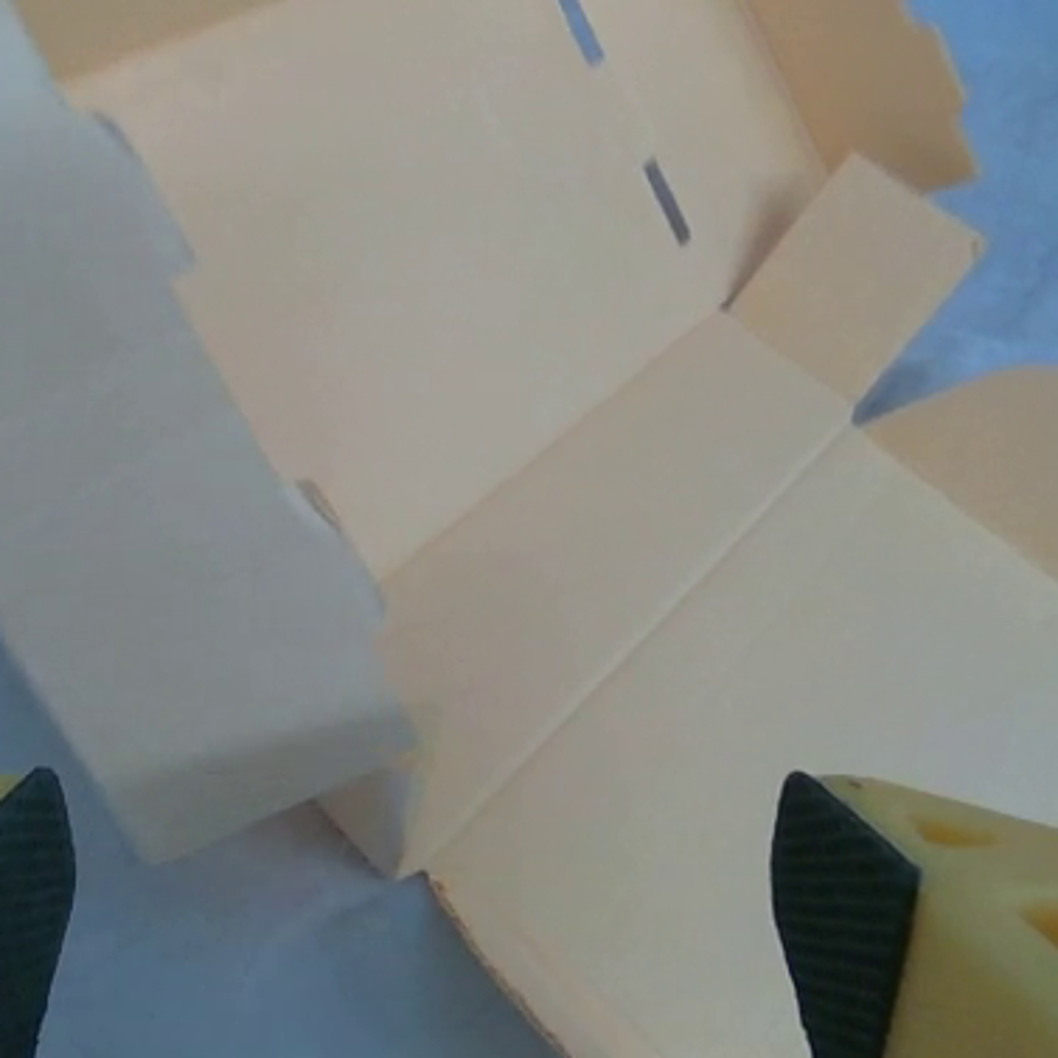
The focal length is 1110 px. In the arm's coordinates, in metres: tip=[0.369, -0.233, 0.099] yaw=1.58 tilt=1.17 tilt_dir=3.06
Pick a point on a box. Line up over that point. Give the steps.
Box: at (531, 94)
Where the gripper would land: (311, 1036)
Error right in the picture ~ 0.033 m
Error up in the picture ~ 0.167 m
Picture right, in the arm's axes = (cos(yaw), sin(yaw)) = (cos(1.58), sin(1.58)) = (-0.009, 1.000)
Picture up, in the arm's axes = (-sin(yaw), cos(yaw)) = (-1.000, -0.009)
Move = error right * picture right + error up * picture up = 0.033 * (-0.009, 1.000) + 0.167 * (-1.000, -0.009) = (-0.167, 0.031) m
Target = tip + move = (0.369, -0.233) + (-0.167, 0.031) = (0.202, -0.202) m
Length of the move = sqrt((-0.167)**2 + 0.031**2) = 0.170 m
Already lined up (within 0.02 m)? 0.170 >= 0.02, so no
